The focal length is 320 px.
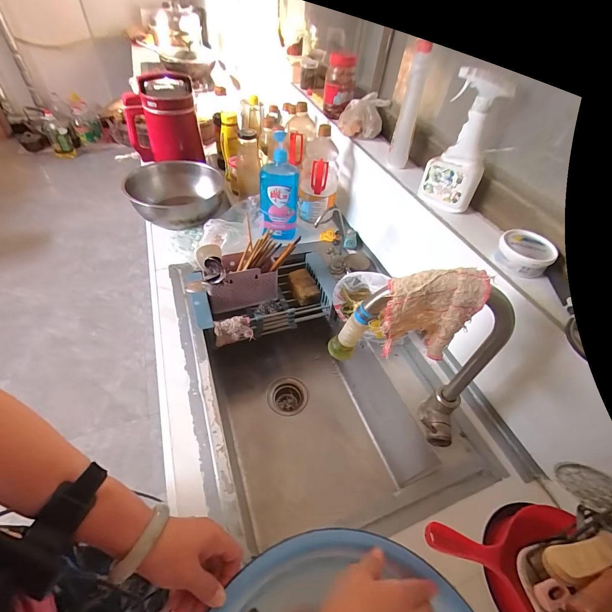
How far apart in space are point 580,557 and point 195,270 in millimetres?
877

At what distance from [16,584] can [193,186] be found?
1.076m

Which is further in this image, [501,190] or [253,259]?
[253,259]

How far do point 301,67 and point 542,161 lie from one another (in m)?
0.884

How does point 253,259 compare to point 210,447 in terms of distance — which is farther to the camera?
point 253,259

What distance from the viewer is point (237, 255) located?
0.838m

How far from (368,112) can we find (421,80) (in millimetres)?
189

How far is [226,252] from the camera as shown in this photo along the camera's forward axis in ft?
2.756

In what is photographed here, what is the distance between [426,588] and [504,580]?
0.117 metres

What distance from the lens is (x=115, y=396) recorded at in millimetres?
1449

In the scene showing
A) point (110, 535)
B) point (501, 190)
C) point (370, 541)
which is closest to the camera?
point (110, 535)

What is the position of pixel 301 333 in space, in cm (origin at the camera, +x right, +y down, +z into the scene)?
(-1.5, 8.6, 100.8)

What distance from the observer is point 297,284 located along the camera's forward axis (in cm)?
91.6

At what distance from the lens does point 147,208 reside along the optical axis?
88.3 centimetres

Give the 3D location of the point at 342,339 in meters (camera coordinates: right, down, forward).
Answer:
(0.055, 0.050, 0.475)

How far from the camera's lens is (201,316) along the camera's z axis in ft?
2.502

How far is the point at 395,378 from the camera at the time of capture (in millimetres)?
684

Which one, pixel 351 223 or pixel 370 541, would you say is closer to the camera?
pixel 370 541

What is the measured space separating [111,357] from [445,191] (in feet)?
5.384

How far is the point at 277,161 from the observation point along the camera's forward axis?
81.3 cm

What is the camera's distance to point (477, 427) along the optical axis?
62.6 centimetres

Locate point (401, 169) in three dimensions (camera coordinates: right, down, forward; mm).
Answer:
(239, -344, 796)

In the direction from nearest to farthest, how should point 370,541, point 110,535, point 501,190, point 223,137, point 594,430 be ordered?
point 110,535 < point 370,541 < point 594,430 < point 501,190 < point 223,137
